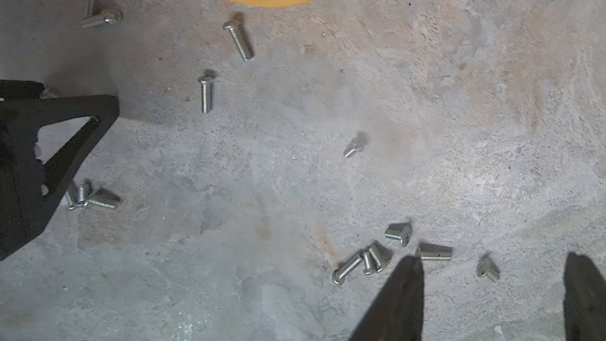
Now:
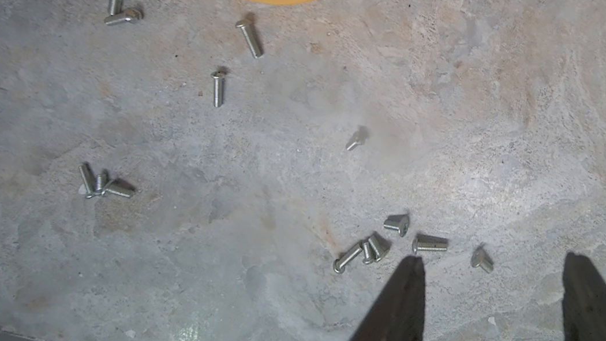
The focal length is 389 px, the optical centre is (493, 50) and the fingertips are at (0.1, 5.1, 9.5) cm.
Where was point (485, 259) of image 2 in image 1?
[492, 268]
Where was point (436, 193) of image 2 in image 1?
[440, 200]
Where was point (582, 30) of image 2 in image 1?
[593, 29]
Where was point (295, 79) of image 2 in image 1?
[288, 83]
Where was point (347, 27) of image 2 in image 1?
[343, 27]
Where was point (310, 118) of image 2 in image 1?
[305, 124]
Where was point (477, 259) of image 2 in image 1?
[483, 268]
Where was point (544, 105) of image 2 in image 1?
[553, 108]
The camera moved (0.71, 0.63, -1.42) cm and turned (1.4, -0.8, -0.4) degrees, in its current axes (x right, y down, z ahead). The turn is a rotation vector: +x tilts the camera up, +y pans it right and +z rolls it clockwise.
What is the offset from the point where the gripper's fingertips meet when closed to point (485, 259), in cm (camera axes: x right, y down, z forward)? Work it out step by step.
Same point in image 1: (492, 268)
Lens distortion: small
With the camera's turn undone = (492, 268) rotated by (-1.4, 0.8, 0.4) degrees = (496, 281)
Parallax in y = 281 - 259 = 22 px
Pixels from centre = 281 - 50 = 231 px
Depth = (focal length * move down - pixels from centre * move ahead) / parallax = (389 * 0.63 - 231 * (-1.42)) / 22 = (245.07 - (-328.02)) / 22 = 573.09 / 22 = 26.0 cm
Right of the camera ~ -0.5 cm
Down from the camera ~ 13.0 cm
From the fingertips = (right, down, depth) - fingertips = (-0.5, 13.0, 26.0) - (0.1, 5.1, 9.5) = (-0.6, 7.9, 16.5) cm
Would the fingertips close on that exact spot? no
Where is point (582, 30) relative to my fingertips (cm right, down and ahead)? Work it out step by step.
Same point in image 1: (593, 29)
Lens distortion: small
With the camera's turn undone = (593, 29) rotated by (-1.4, 0.8, 0.4) degrees = (599, 39)
Parallax in x = 599 - 582 = 17 px
Pixels from centre = 599 - 493 = 106 px
Depth = (focal length * move right - pixels from centre * move ahead) / parallax = (389 * 0.71 - 106 * (-1.42)) / 17 = (276.19 - (-150.52)) / 17 = 426.71 / 17 = 25.1 cm
Right of the camera = (x - centre x) * depth / focal length = (582 - 493) * 25.1 / 389 = 5.7 cm
Down from the camera = (y - centre y) * depth / focal length = (30 - 50) * 25.1 / 389 = -1.3 cm
From the fingertips = (right, down, depth) - fingertips = (5.7, -1.3, 25.1) - (0.1, 5.1, 9.5) = (5.6, -6.4, 15.6) cm
Would the fingertips close on that exact spot? no
